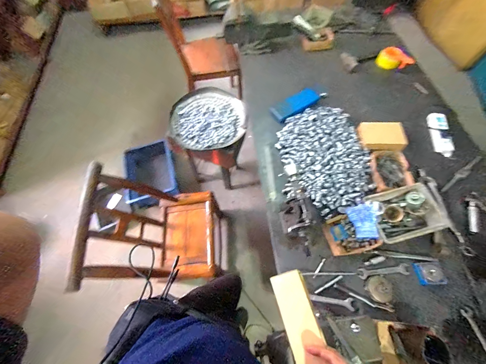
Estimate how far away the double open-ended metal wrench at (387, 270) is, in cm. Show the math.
Opposite edges: (358, 274), (407, 268)
Actual size across the line of sight: about 16.4 cm
Size in pixels = sqrt((407 - 358)^2 + (274 - 268)^2) = 49 px
Focal length: about 220 px
Distance from the camera = focal length * actual size / size in pixels = 220 * 16.4 / 49 = 73.6 cm
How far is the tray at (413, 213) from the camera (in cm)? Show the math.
Opposite edges: (377, 226), (444, 208)
Actual size across the line of sight: about 25.1 cm
Size in pixels = sqrt((444 - 377)^2 + (226 - 208)^2) = 69 px
Distance from the camera = focal length * actual size / size in pixels = 220 * 25.1 / 69 = 80.0 cm
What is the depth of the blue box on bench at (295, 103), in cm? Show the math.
Opposite edges: (273, 117), (316, 91)
Actual size across the line of sight: about 23.4 cm
Size in pixels = sqrt((316 - 273)^2 + (117 - 91)^2) = 50 px
Distance from the camera = focal length * actual size / size in pixels = 220 * 23.4 / 50 = 103.0 cm
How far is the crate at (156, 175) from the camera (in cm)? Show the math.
Opposite edges: (151, 143), (151, 206)
Actual size across the line of sight: about 41.2 cm
Size in pixels = 206 - 143 = 63 px
Distance from the camera = focal length * actual size / size in pixels = 220 * 41.2 / 63 = 143.9 cm
